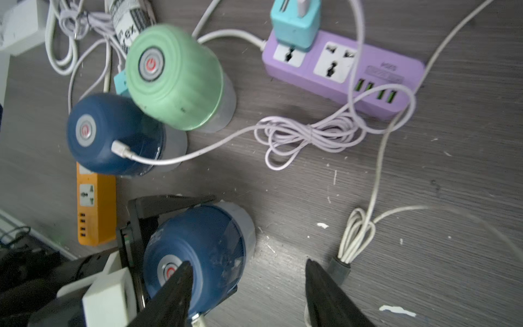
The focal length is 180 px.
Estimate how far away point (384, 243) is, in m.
0.205
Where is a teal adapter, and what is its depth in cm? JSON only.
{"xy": [295, 15], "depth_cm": 16.1}
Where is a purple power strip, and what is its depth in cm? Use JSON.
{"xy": [385, 67], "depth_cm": 17.9}
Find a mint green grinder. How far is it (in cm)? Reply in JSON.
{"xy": [178, 83], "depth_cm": 15.5}
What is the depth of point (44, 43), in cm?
37.5
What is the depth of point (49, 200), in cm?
38.3
